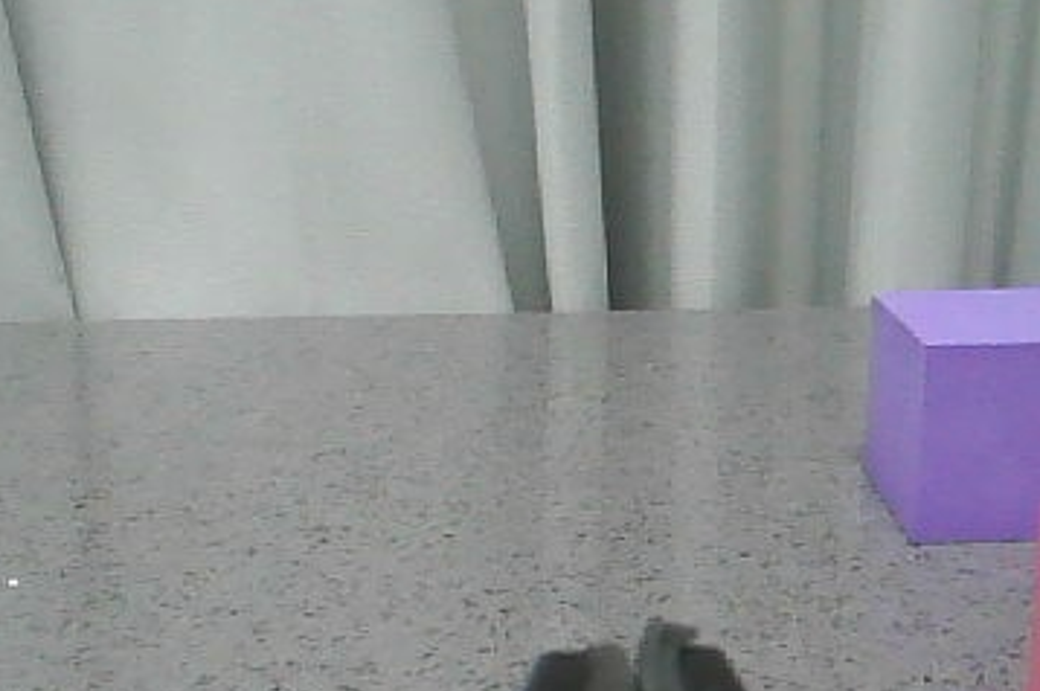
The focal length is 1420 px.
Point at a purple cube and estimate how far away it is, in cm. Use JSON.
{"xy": [1003, 390], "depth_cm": 39.3}
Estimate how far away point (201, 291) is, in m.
0.654
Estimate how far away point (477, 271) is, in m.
0.657
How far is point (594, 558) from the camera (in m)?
0.402
